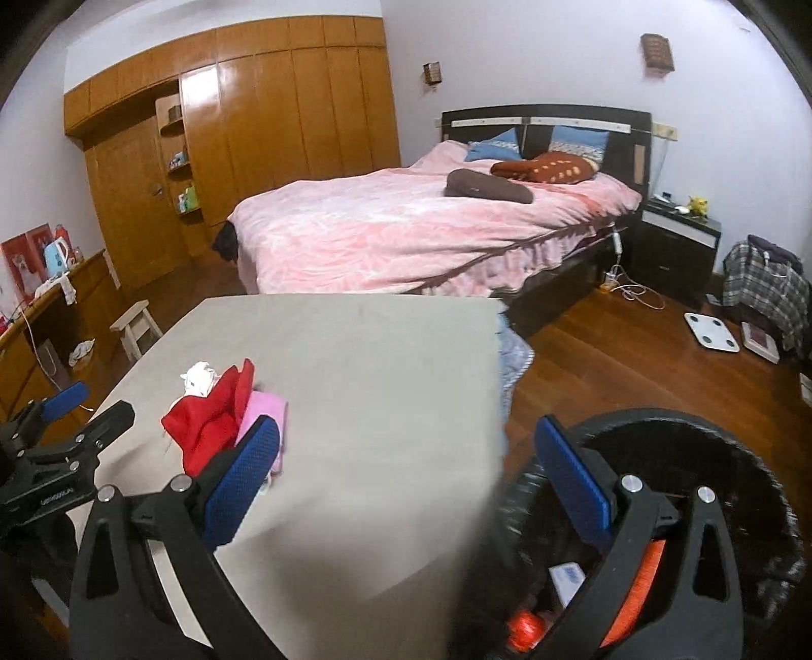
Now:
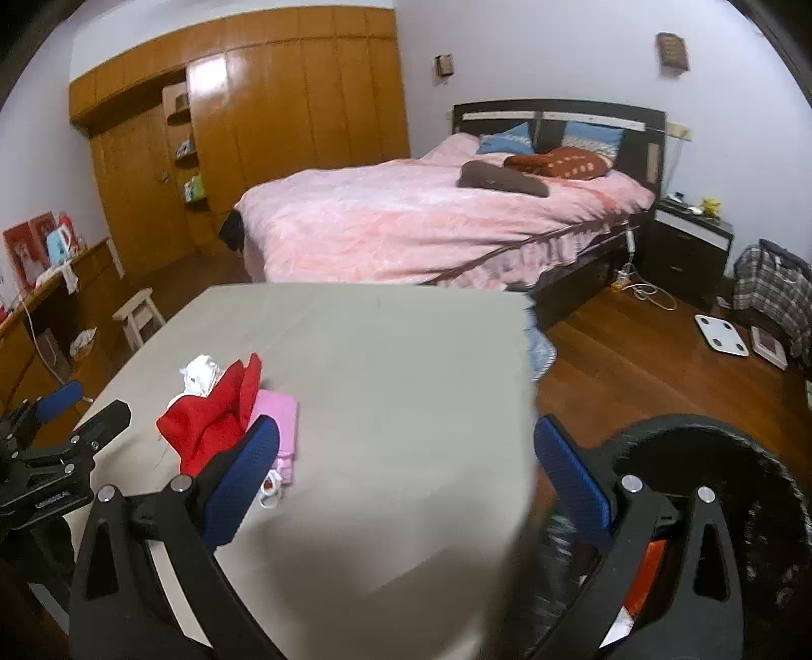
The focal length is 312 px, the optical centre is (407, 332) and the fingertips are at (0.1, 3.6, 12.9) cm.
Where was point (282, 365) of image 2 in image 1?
[273, 370]
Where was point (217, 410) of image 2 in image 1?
[215, 409]
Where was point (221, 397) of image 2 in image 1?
[218, 397]
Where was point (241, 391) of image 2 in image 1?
[236, 392]
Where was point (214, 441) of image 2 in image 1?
[212, 440]
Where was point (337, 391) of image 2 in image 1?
[322, 392]
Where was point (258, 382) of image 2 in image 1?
[251, 384]
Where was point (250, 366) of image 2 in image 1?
[244, 370]
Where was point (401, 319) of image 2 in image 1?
[382, 326]
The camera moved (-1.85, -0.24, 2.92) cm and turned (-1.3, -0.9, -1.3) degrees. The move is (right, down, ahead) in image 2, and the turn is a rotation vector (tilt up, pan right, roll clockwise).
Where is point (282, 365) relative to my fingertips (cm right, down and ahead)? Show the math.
Same point in image 1: (273, 370)
Lens distortion: small
Without the rotation = (273, 370) rotated by (1.3, 0.9, 1.3) degrees = (278, 360)
Disparity in y = 360 - 365 = -5 px, too small to triangulate
Estimated depth ~ 32.1 cm
Right of the camera ~ -13.7 cm
Down from the camera ~ 3.5 cm
Offset = (right, down, depth) - fingertips = (-13.7, 3.5, 32.1) - (0.1, 3.6, 12.9) = (-13.8, -0.1, 19.2) cm
Between the fingers? no
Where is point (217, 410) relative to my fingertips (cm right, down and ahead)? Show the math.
Same point in image 1: (215, 409)
Lens distortion: significant, but it mostly cancels in the depth
Without the rotation = (215, 409) rotated by (1.3, 0.9, 1.3) degrees = (221, 397)
Disparity in y = 397 - 410 = -13 px
Pixels from centre = 397 - 332 = 65 px
Depth = (focal length * move down - pixels from centre * move ahead) / disparity = (312 * (-0.24) - 65 * 2.92) / (-13) = (-74.88 - 189.8) / (-13) = -264.68 / (-13) = 20.4 cm
Right of the camera ~ -14.7 cm
Down from the camera ~ 6.0 cm
Offset = (right, down, depth) - fingertips = (-14.7, 6.0, 20.4) - (0.1, 3.6, 12.9) = (-14.8, 2.4, 7.5) cm
Between the fingers? no
